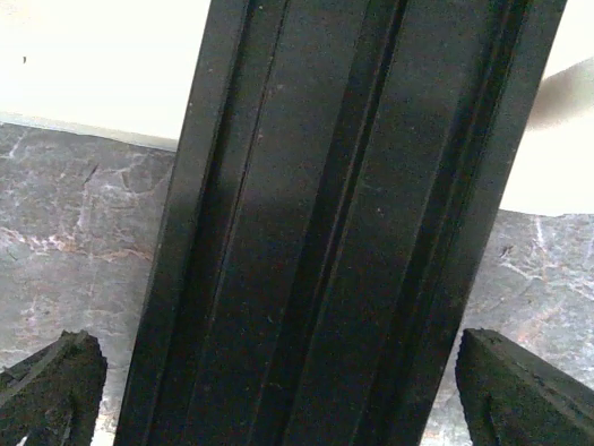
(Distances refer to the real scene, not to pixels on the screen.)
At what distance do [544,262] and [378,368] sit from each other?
60mm

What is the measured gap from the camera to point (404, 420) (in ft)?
0.29

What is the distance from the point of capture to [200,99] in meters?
0.08

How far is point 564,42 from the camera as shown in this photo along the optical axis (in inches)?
4.40

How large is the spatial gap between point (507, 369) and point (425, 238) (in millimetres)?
27

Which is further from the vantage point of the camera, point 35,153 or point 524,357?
point 35,153

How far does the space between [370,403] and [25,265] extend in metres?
0.09

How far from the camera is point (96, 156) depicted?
114 mm

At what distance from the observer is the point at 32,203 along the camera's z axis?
0.370 ft

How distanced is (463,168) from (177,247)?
0.186 feet

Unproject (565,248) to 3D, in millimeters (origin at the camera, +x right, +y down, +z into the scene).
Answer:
(72, 7, 119)

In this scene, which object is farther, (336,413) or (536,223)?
(536,223)

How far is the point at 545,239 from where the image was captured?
4.69 inches

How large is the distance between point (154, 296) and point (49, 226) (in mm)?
49

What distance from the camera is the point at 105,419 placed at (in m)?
0.09

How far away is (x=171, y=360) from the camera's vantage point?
8.8cm

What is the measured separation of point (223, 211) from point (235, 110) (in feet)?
0.06

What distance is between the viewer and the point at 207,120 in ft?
0.26

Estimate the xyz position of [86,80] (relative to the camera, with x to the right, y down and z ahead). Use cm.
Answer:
(-5.4, -3.6, 11.1)

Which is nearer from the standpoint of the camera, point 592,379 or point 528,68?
point 528,68

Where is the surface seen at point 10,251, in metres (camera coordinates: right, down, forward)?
(-0.075, 0.008, 0.112)
